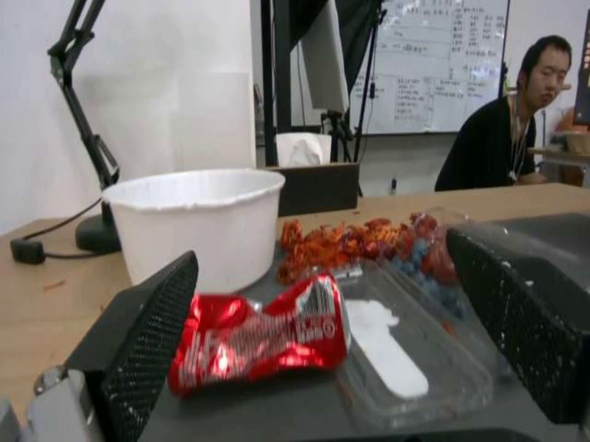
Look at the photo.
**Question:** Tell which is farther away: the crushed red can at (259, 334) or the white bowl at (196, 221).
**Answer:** The white bowl.

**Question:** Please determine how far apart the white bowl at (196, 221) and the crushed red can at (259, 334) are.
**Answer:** About 13.4 centimeters.

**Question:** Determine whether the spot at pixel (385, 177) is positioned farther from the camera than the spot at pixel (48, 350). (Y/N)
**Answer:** Y.

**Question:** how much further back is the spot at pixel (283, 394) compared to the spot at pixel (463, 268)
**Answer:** About 12.0 centimeters.

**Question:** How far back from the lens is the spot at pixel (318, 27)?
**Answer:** About 130.3 centimeters.

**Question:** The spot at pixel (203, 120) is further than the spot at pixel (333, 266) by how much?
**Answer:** About 24.2 centimeters.

